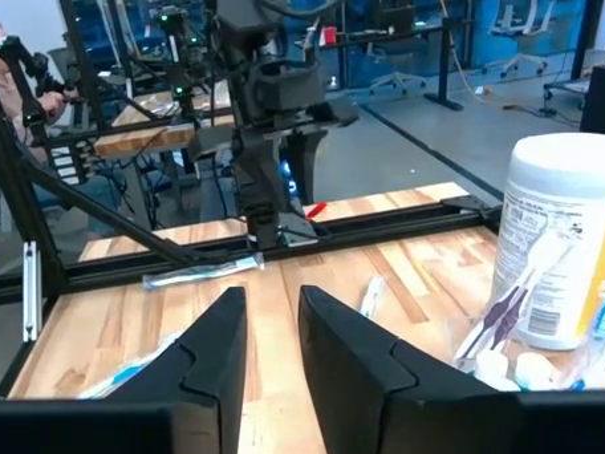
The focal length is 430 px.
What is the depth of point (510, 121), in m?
3.650
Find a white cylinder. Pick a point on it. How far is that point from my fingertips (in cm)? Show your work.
Where the fingertips would meet: pixel (281, 309), depth: about 10.9 cm
White cylinder: pixel (576, 170), depth: about 37.9 cm
Ahead = object depth - fingertip depth = 37.9 - 10.9 = 27.0 cm
Right of the fingertips: about 28.9 cm
Down from the fingertips: about -7.6 cm
Total distance = sqrt(ahead^2 + right^2 + down^2) = sqrt(27.0^2 + 28.9^2 + (-7.6)^2) = 40.3 cm
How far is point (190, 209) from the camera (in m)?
2.834
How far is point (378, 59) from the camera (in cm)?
476.5
